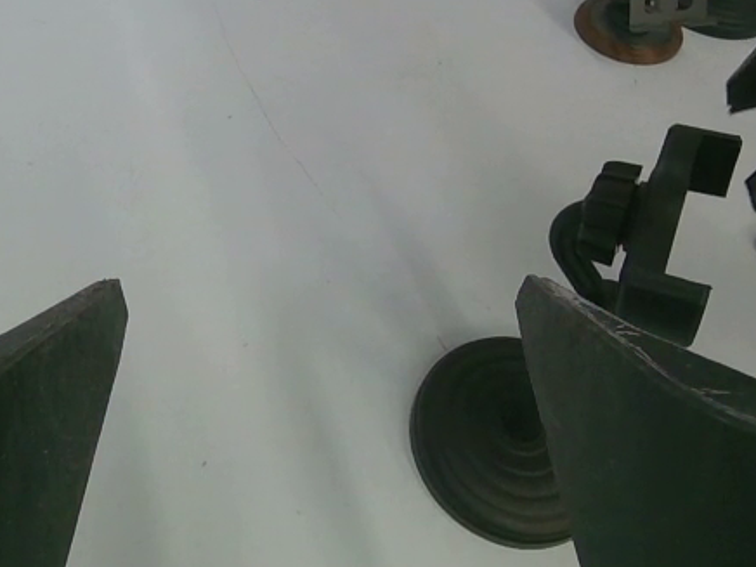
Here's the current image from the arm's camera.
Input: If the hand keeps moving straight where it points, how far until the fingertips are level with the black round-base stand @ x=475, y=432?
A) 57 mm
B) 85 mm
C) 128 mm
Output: A) 57 mm
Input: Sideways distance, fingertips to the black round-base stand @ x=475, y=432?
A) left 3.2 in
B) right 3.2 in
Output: B) right 3.2 in
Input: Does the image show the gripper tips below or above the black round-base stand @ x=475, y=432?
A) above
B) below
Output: A) above
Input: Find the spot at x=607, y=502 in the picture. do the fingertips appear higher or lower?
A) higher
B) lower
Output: A) higher
